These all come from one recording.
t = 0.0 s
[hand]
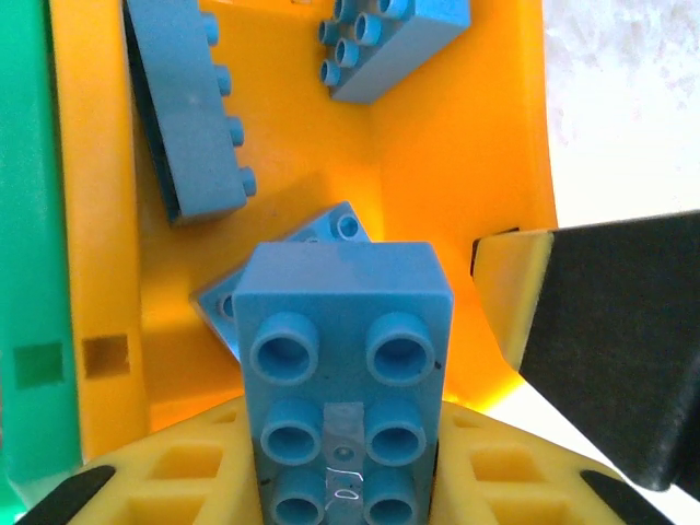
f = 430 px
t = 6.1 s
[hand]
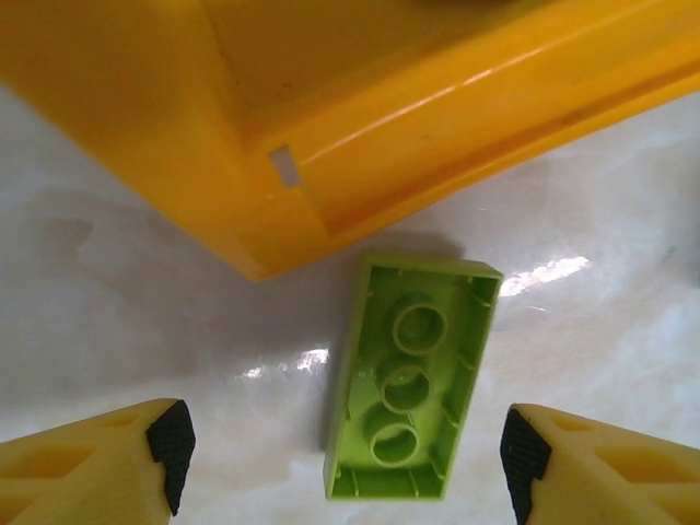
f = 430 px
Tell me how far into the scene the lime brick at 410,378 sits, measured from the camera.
107 mm

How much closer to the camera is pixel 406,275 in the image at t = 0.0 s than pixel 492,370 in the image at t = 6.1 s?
55 mm

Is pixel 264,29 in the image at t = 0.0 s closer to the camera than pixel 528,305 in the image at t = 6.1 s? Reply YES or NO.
NO

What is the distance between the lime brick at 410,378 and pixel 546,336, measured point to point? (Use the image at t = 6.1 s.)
42 mm

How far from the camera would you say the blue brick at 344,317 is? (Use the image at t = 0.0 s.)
61 mm

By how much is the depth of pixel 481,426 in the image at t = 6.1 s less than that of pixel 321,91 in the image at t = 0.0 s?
49 mm

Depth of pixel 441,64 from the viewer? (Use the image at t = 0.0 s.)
144 mm

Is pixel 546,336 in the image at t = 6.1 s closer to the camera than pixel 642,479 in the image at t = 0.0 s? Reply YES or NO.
NO

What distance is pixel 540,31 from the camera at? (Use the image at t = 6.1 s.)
54 mm

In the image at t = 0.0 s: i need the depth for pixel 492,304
121 mm

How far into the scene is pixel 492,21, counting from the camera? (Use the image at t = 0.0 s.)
124 mm

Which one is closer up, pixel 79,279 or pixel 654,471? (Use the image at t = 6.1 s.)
pixel 654,471

